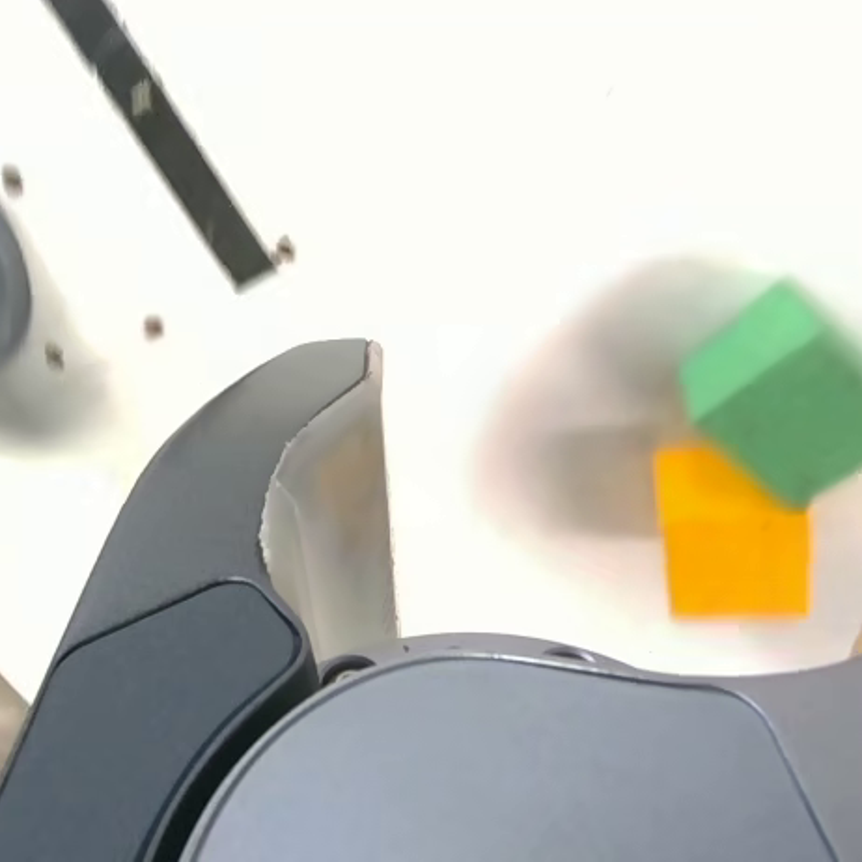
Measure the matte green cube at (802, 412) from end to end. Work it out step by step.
True span: about 5.3 cm
Opposite edges: (720, 331), (859, 469)
Span in pixels = sqrt((859 - 720)^2 + (469 - 331)^2) = 196 px
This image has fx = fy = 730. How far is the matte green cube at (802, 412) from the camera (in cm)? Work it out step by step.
Depth = focal length * true span / span in pixels = 730 * 5.3 / 196 = 19.7 cm
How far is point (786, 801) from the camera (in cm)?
4.9
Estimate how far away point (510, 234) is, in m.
0.224
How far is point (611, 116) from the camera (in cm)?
20.1
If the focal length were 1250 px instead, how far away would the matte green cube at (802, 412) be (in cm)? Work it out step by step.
Depth = focal length * true span / span in pixels = 1250 * 5.3 / 196 = 33.8 cm
